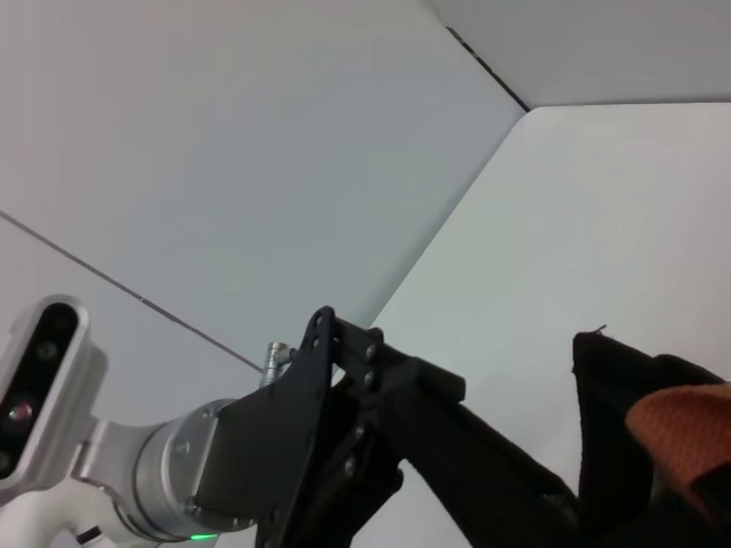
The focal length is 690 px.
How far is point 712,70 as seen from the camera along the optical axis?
519mm

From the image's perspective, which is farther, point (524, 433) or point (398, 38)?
point (398, 38)

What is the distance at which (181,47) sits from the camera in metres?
0.645

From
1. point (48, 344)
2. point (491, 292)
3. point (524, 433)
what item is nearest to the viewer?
point (48, 344)

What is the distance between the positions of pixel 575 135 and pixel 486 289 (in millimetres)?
177

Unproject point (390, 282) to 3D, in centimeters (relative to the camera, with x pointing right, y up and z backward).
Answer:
(1.9, -0.8, -78.0)

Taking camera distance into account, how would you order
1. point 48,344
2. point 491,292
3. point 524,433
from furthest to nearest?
point 491,292
point 524,433
point 48,344

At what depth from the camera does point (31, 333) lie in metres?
0.230

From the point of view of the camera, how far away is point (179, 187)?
26.39 inches

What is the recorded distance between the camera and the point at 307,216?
72.7cm

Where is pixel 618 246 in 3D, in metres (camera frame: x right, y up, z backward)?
(0.186, 0.022, -0.528)

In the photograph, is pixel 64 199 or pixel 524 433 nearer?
pixel 524 433

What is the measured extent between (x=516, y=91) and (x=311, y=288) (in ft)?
1.029

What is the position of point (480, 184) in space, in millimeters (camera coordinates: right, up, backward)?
(115, 99, -747)

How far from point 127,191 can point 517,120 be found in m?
0.434

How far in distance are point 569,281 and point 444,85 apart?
0.309m

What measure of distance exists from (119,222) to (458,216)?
34.3 centimetres

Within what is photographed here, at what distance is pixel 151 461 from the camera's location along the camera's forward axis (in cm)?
24.6

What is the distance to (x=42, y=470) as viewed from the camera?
0.231m

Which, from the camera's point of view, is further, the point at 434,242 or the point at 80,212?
the point at 434,242

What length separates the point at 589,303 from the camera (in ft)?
1.689

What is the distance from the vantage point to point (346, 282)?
76.0 centimetres

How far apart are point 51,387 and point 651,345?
0.360m
